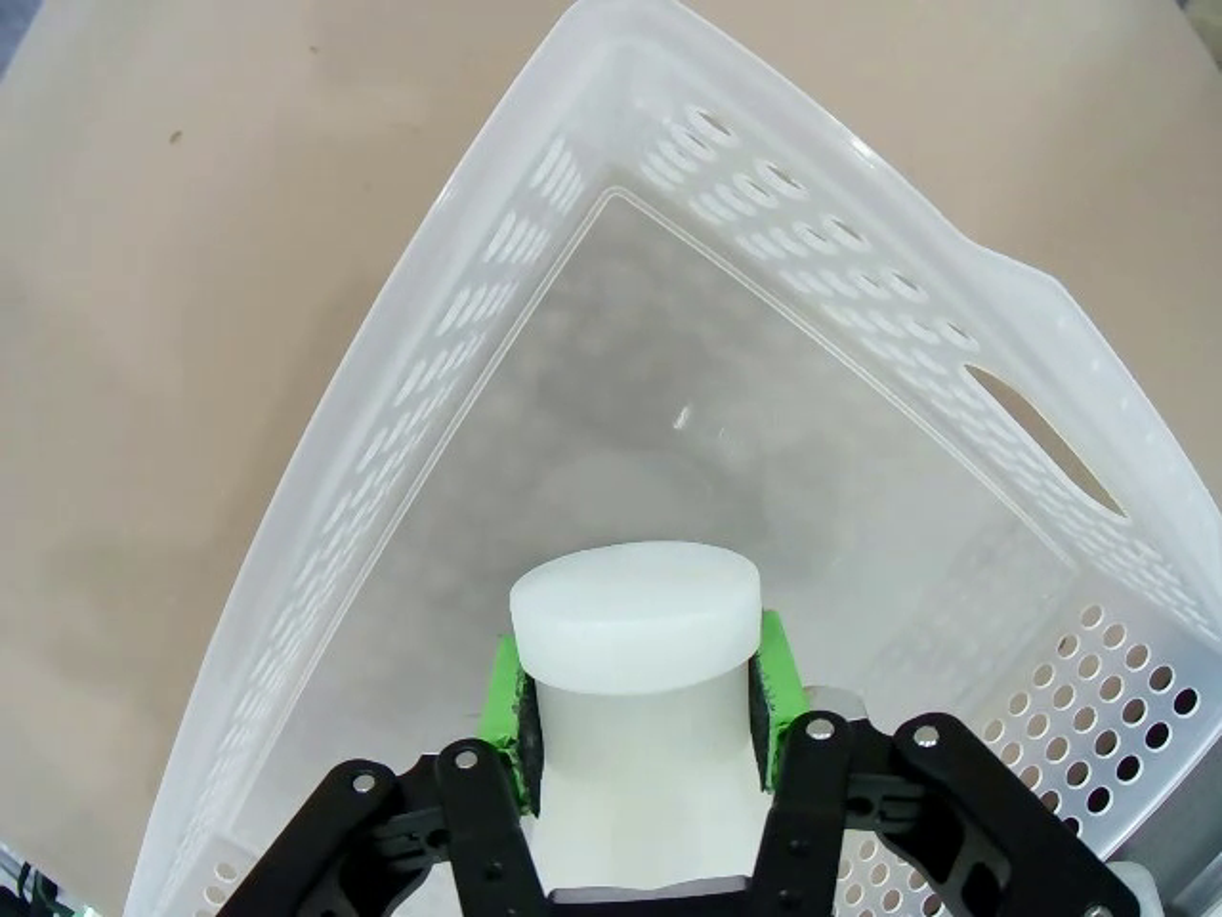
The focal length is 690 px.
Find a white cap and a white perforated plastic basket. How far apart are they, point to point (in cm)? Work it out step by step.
White cap: at (646, 616), depth ≈ 12.0 cm
White perforated plastic basket: at (673, 314), depth ≈ 15.4 cm
Gap in the image plane ≈ 6.1 cm
Depth gap = 15.4 - 12.0 = 3.4 cm
Distance = √(gap in the image plane² + depth gap²) = √(6.1² + 3.4²) = 7.0 cm
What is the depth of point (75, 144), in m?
0.133
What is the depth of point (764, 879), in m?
0.075
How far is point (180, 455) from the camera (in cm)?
16.2
